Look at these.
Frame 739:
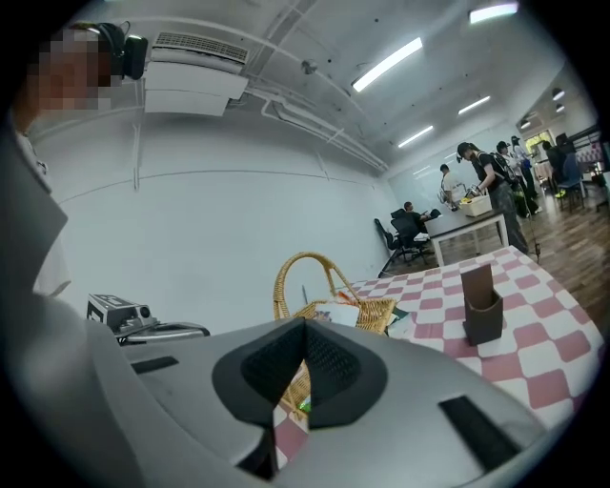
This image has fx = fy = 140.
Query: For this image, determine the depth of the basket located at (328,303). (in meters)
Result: 0.24m
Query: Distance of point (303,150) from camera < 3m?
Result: yes
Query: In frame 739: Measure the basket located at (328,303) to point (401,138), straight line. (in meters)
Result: 5.61m
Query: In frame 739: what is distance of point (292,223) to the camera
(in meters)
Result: 1.57m
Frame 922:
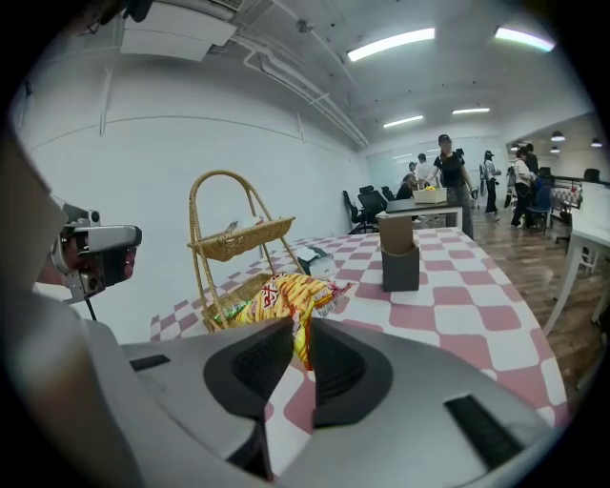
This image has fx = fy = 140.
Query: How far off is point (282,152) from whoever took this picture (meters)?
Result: 1.75m
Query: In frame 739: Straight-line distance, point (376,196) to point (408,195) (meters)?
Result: 1.42m
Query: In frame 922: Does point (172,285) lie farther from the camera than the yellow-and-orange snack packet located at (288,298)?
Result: yes
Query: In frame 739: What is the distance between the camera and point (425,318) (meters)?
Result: 0.34m
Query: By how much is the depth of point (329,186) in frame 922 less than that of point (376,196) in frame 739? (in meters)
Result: 1.02m
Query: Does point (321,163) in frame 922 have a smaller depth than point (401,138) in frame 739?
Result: yes
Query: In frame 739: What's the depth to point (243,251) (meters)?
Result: 1.16m
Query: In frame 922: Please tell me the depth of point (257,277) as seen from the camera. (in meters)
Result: 0.44m
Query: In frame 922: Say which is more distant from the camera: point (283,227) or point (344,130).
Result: point (344,130)
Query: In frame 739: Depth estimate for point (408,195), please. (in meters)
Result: 4.01m
